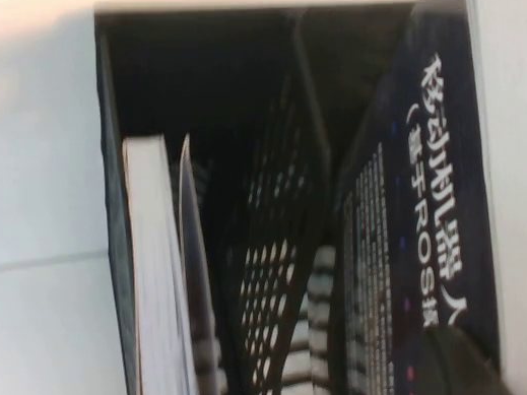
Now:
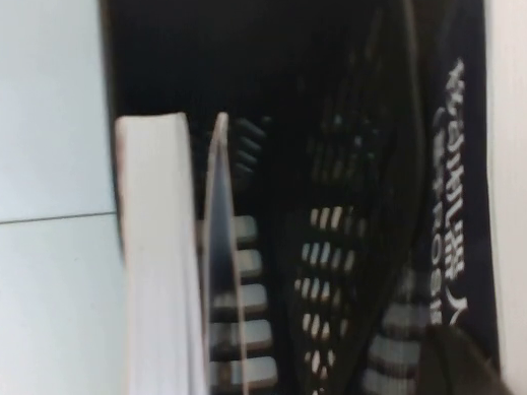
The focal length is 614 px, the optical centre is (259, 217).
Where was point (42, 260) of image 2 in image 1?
[9, 304]
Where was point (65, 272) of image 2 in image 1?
[30, 313]
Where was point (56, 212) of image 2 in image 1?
[20, 262]
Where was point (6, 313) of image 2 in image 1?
out of view
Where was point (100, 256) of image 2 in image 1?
[61, 297]
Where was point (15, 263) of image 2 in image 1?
out of view
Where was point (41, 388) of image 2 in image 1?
out of view
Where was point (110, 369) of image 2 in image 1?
[74, 394]
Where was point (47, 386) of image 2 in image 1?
out of view
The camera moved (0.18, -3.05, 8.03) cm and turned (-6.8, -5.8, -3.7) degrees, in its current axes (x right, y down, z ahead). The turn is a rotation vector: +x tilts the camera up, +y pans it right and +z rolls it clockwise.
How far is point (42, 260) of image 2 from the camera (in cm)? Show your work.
In image 1: (9, 304)
Lens distortion: small
Without the rotation = (9, 304) rotated by (6.8, 5.8, 3.7) degrees = (78, 215)
Parallax in y = 215 - 260 = -45 px
Pixels from centre = 215 - 217 = -2 px
Depth = (focal length * move down - pixels from centre * move ahead) / parallax = (614 * (-3.05) - (-2) * 8.03) / (-45) = (-1872.7 - (-16.06)) / (-45) = -1856.64 / (-45) = 41.3 cm
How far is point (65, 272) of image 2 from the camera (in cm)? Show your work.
In image 1: (30, 313)
Lens distortion: small
Without the rotation = (30, 313) rotated by (6.8, 5.8, 3.7) degrees = (97, 225)
Parallax in y = 225 - 272 = -47 px
Pixels from centre = 225 - 217 = 8 px
Depth = (focal length * move down - pixels from centre * move ahead) / parallax = (614 * (-3.05) - 8 * 8.03) / (-47) = (-1872.7 - 64.24) / (-47) = -1936.94 / (-47) = 41.2 cm
